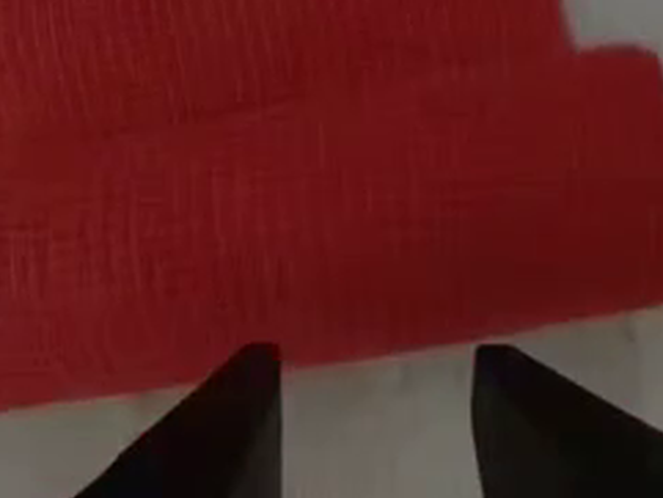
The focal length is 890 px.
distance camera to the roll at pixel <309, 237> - 12.1 cm
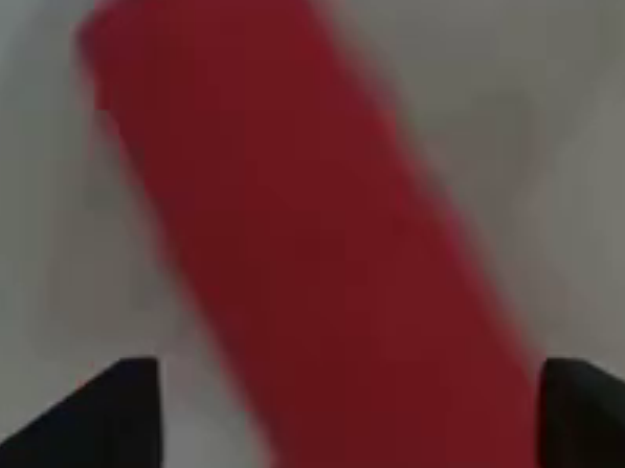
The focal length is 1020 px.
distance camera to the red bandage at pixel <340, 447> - 14.7 cm
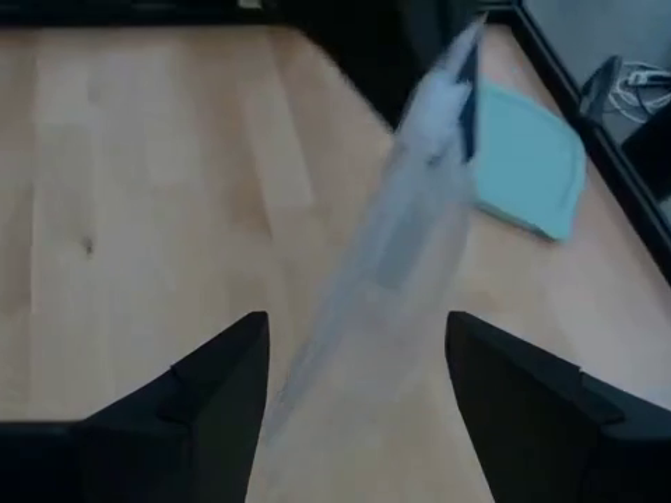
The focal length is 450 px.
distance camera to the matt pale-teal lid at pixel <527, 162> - 46.2 cm
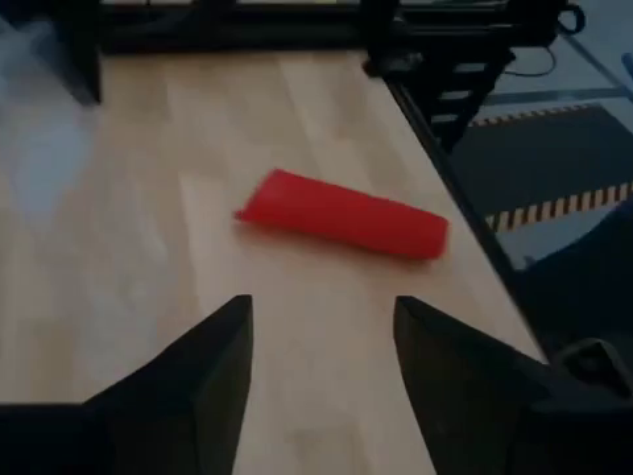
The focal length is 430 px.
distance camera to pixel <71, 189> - 33.9 cm
